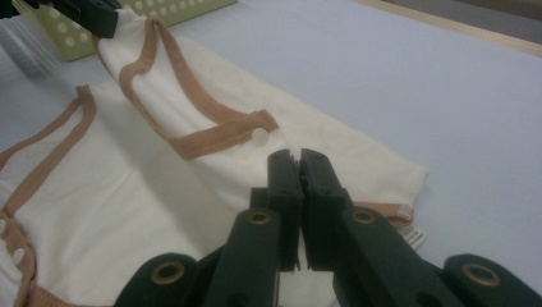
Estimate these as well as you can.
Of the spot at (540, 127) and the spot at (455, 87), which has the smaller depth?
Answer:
The spot at (540, 127).
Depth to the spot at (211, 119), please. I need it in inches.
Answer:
7.3in.
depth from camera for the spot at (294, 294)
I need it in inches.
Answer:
6.0in.
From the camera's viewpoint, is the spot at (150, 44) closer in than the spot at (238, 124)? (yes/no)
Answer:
No.
